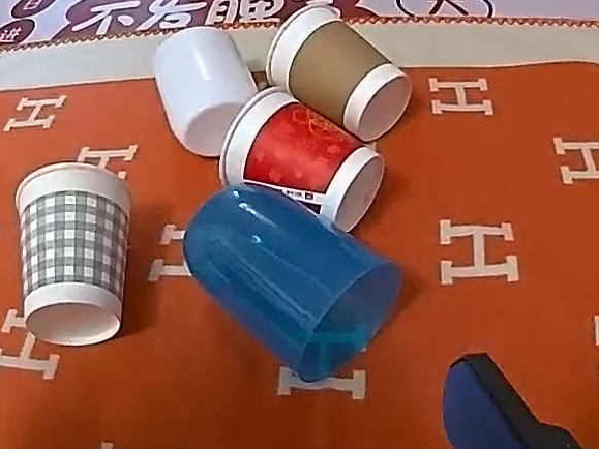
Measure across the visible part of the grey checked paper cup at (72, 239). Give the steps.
True span ≈ 12.1 cm
Edges: (72, 162), (72, 346)
Span in pixels = 346 − 162 = 184 px
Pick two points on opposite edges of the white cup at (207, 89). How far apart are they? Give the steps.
True span ≈ 7.5 cm
Edges: (163, 107), (250, 72)
Span in pixels = √((250 − 163)² + (107 − 72)²) = 94 px
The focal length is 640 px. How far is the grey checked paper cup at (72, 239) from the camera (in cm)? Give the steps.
Distance = focal length × true span ÷ span in pixels = 640 × 12.1 ÷ 184 = 42.1 cm
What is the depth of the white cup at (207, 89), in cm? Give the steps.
Distance = focal length × true span ÷ span in pixels = 640 × 7.5 ÷ 94 = 51.1 cm
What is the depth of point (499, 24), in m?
0.613
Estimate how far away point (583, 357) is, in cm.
32.6
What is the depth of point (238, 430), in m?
0.333
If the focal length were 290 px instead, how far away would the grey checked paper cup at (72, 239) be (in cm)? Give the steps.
Distance = focal length × true span ÷ span in pixels = 290 × 12.1 ÷ 184 = 19.1 cm
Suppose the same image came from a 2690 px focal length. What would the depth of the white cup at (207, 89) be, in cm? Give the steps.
Distance = focal length × true span ÷ span in pixels = 2690 × 7.5 ÷ 94 = 214.6 cm
